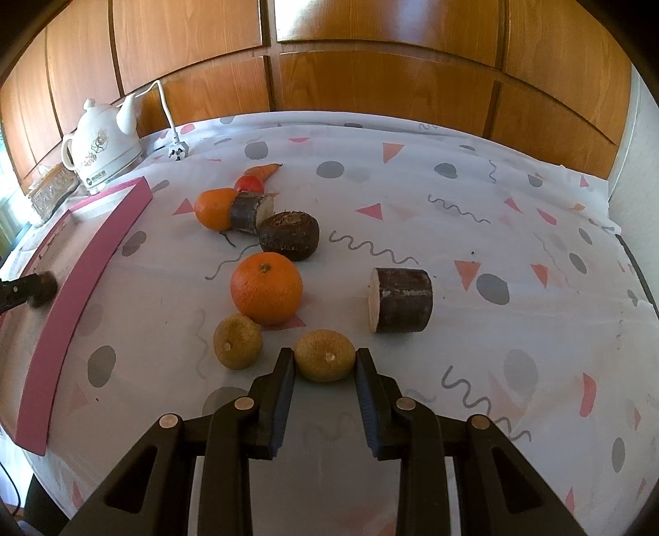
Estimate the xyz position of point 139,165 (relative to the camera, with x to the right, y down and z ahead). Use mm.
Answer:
(-354, -234, 350)

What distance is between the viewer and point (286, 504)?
0.079 meters

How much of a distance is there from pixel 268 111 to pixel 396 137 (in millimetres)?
237

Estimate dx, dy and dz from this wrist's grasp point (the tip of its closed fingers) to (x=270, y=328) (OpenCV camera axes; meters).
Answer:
(-0.031, -0.014, 0.010)

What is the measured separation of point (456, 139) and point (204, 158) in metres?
0.384

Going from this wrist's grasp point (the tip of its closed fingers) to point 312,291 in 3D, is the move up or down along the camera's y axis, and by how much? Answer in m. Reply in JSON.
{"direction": "up", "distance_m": 0.034}

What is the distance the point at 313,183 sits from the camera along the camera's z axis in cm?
24.3

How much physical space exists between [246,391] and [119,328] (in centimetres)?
10.8

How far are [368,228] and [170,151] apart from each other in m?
0.344

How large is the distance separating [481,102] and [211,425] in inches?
20.34

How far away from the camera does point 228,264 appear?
17.0cm

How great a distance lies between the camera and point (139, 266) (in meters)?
0.169

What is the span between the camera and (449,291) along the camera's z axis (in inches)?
6.10

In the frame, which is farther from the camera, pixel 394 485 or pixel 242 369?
pixel 242 369

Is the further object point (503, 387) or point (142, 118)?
point (142, 118)

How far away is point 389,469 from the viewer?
0.089m

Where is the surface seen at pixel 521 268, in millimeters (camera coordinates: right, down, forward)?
(169, -17, 168)

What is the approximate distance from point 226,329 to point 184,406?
4.9cm

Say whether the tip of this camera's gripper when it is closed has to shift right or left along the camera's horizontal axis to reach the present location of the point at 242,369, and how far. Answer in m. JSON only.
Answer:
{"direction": "left", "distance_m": 0.043}

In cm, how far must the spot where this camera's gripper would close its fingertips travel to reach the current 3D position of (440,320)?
7.3

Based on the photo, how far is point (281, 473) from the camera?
0.089 m

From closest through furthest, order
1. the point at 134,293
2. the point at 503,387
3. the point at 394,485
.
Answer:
the point at 394,485, the point at 503,387, the point at 134,293

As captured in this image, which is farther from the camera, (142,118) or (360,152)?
(142,118)

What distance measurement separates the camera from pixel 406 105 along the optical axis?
327 mm

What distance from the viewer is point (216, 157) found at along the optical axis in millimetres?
276

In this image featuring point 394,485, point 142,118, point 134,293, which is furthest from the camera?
point 142,118

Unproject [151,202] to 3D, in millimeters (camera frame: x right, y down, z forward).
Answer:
(-200, -99, 233)
